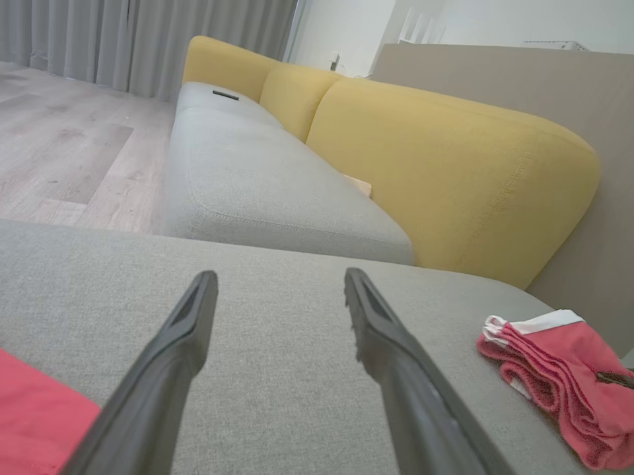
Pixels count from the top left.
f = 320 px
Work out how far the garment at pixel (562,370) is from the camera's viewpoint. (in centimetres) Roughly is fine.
31 cm
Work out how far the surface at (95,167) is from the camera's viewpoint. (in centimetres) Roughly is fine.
131 cm
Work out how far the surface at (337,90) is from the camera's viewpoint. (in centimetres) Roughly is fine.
147 cm
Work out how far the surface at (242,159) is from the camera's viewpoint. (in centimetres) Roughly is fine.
81 cm
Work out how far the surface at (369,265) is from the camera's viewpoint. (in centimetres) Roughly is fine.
50 cm
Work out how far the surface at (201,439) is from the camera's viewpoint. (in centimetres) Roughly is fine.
18 cm
